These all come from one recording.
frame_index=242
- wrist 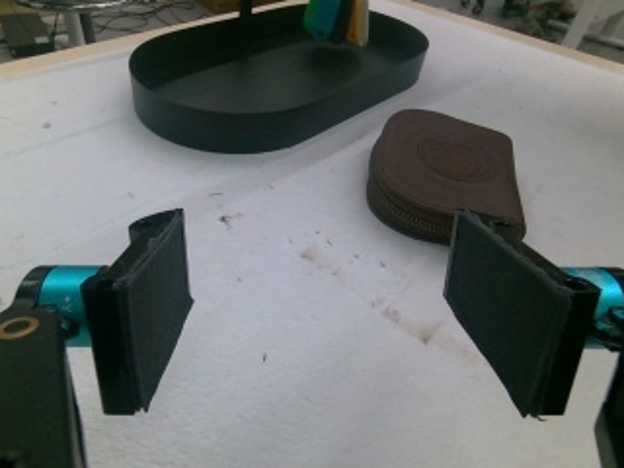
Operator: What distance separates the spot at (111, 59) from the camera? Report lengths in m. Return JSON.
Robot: {"estimate_m": 0.367}
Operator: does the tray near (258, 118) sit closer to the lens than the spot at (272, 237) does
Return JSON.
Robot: {"estimate": false}
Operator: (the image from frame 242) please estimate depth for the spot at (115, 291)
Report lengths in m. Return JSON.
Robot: {"estimate_m": 0.069}
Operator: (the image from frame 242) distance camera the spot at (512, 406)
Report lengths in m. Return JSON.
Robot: {"estimate_m": 0.177}
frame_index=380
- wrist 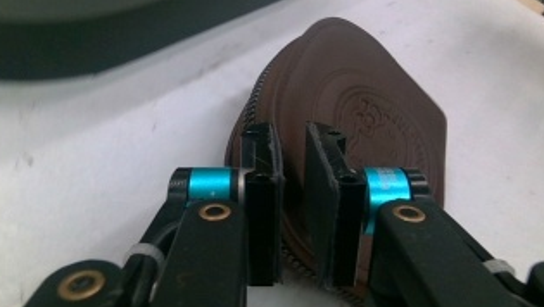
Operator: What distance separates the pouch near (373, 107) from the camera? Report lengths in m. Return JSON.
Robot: {"estimate_m": 0.173}
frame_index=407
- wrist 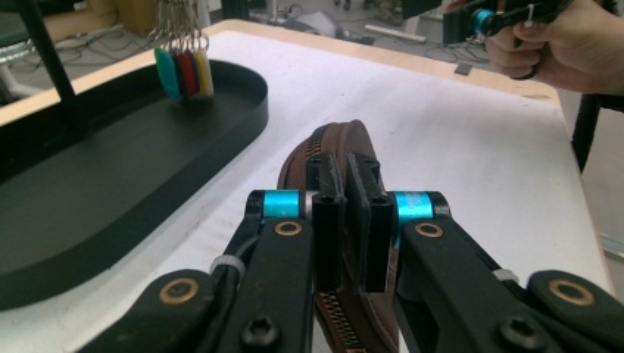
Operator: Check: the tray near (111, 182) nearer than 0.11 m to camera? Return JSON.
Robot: {"estimate": false}
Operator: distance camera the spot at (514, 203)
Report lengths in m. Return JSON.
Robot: {"estimate_m": 0.255}
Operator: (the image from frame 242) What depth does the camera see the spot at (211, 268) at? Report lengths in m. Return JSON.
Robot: {"estimate_m": 0.207}
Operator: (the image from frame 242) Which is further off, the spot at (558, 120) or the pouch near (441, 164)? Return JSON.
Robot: {"estimate": "spot at (558, 120)"}
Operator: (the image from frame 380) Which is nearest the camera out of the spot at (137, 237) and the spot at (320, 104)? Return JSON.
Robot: {"estimate": "spot at (137, 237)"}
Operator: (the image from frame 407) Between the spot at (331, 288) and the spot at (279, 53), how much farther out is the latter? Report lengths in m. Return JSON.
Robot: {"estimate_m": 0.378}
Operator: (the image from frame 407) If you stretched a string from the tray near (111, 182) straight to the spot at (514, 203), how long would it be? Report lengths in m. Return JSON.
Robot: {"estimate_m": 0.321}
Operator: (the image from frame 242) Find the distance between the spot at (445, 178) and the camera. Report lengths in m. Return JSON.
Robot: {"estimate_m": 0.243}
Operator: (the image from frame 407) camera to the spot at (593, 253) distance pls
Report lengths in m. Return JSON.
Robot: {"estimate_m": 0.222}
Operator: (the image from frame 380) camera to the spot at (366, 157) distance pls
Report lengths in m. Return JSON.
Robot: {"estimate_m": 0.156}
